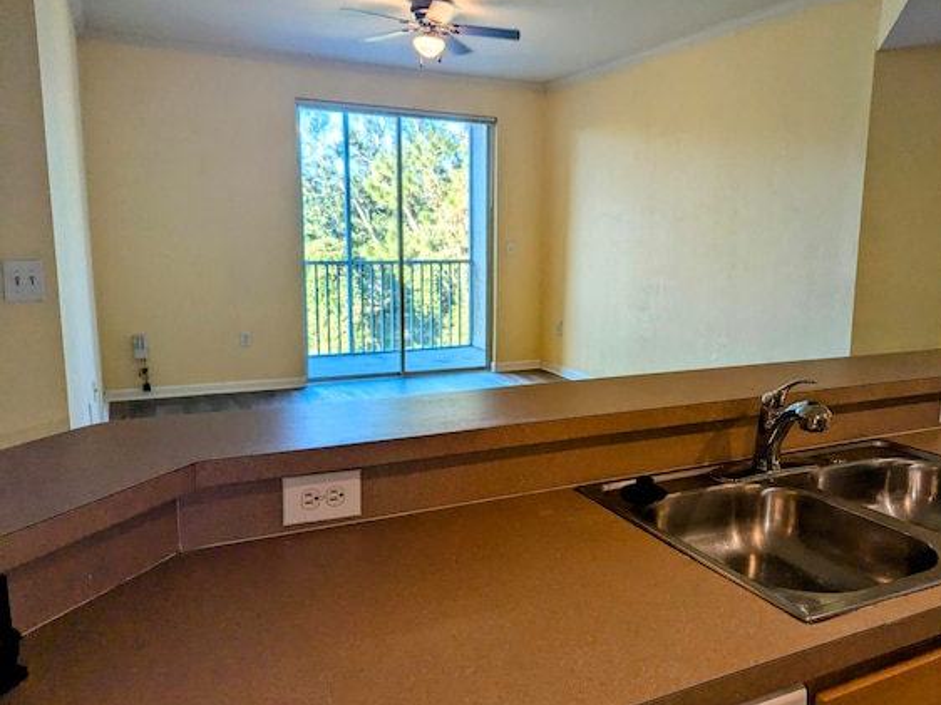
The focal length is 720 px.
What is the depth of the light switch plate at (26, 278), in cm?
234.4
